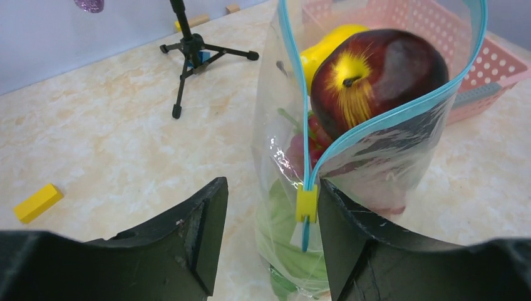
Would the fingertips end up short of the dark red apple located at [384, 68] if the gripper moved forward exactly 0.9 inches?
Yep
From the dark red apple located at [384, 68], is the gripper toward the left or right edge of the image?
Left
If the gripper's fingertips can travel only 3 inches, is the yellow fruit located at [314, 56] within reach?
Nope
